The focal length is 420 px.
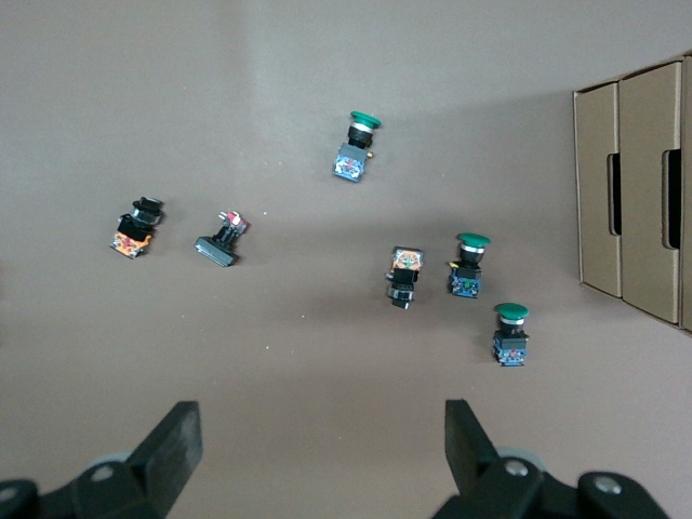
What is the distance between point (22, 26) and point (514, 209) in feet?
2.085

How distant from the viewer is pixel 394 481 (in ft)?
2.014

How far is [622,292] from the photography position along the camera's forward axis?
461mm

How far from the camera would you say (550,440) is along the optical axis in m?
0.597

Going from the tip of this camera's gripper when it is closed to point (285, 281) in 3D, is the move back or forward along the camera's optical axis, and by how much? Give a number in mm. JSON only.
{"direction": "forward", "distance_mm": 390}

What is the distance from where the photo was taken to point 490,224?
0.535 metres

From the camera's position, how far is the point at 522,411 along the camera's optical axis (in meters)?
0.588

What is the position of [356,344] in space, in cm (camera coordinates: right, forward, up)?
(1.0, 57.0, -11.3)

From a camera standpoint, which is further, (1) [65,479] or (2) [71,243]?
(1) [65,479]

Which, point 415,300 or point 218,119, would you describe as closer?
point 218,119

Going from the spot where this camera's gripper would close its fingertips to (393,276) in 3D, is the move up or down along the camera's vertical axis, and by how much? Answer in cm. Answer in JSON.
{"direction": "up", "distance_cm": 4.0}

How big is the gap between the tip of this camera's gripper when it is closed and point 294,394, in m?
0.446

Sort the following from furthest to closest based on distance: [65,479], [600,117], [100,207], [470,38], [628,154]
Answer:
[65,479] → [100,207] → [470,38] → [600,117] → [628,154]

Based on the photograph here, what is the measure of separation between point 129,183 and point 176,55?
0.168 metres

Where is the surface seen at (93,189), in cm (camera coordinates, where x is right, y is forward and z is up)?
(-32.7, 53.2, 9.1)

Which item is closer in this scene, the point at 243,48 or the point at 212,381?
the point at 243,48

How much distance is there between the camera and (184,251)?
54.7 cm

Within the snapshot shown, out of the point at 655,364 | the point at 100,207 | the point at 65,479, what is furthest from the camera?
the point at 65,479

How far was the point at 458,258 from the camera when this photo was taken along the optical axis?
0.544 meters

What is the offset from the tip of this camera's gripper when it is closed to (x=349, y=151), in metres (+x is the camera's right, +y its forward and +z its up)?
(0.012, 0.332, 0.189)

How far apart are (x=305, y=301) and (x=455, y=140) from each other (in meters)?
0.281

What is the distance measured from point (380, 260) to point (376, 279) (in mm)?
26

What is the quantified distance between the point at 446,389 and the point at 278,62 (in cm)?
48.0

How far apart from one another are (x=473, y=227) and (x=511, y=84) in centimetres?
17.7

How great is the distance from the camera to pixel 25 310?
56.6cm

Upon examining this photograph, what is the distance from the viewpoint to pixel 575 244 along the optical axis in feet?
1.770

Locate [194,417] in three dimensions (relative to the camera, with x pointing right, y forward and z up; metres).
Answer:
(-0.054, 0.144, -0.054)
